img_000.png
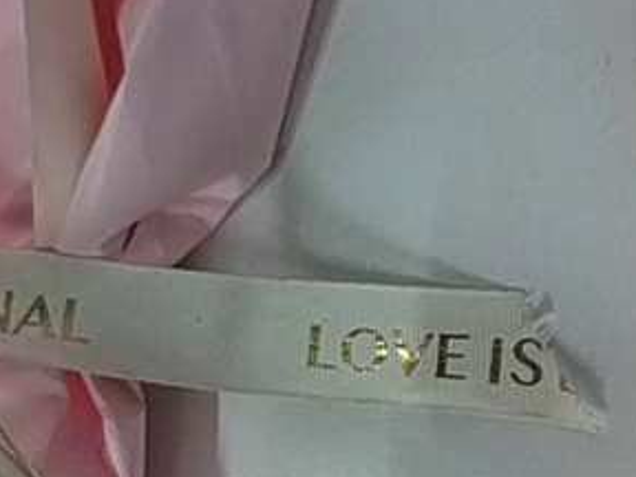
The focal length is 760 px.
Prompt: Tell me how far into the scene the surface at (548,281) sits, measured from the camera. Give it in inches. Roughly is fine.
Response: 6

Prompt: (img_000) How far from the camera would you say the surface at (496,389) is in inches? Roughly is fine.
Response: 6

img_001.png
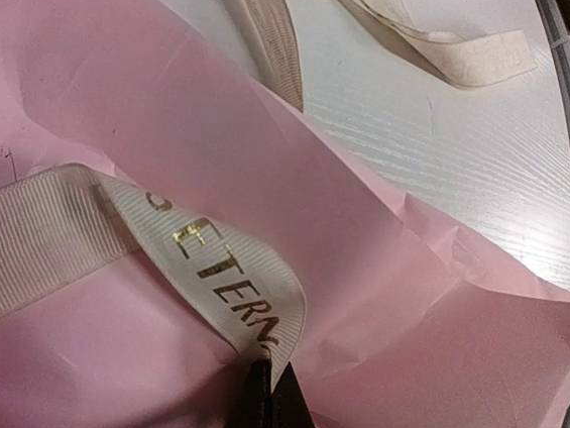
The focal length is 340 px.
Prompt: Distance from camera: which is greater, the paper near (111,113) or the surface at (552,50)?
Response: surface at (552,50)

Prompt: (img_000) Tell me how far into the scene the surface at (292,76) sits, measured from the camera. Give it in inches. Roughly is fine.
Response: 7

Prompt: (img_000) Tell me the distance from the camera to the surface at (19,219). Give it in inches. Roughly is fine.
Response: 7

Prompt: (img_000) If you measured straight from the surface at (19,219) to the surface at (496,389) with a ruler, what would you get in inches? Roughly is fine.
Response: 4

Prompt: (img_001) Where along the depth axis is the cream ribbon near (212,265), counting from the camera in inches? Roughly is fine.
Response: 3

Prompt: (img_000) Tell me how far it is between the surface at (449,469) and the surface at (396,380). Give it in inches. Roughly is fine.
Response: 1

